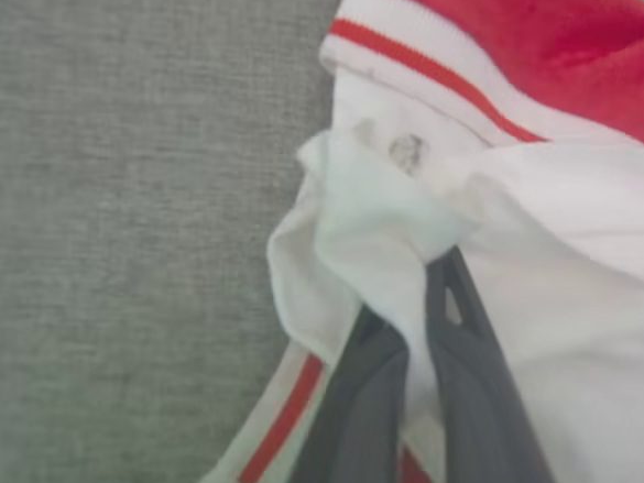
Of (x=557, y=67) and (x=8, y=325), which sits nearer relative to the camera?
(x=8, y=325)

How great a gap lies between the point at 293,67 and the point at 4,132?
0.066m

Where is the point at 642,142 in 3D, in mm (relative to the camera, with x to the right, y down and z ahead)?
(98, -31, 149)

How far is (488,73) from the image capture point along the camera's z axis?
13.4cm

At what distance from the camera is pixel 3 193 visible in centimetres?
13.0

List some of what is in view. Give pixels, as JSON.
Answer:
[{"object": "white sleeve", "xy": [404, 223]}]

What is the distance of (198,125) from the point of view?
0.453 ft

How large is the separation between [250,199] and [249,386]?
0.141 ft

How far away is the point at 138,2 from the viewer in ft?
0.474

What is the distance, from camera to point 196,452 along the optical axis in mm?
124

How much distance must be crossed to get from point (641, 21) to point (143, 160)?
145 mm

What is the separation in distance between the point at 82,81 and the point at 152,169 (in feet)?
0.089

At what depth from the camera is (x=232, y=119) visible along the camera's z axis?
139 millimetres

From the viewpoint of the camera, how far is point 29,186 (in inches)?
5.16

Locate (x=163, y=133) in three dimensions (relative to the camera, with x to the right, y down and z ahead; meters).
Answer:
(-0.036, -0.026, 0.137)

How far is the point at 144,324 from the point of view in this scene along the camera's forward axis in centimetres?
12.7
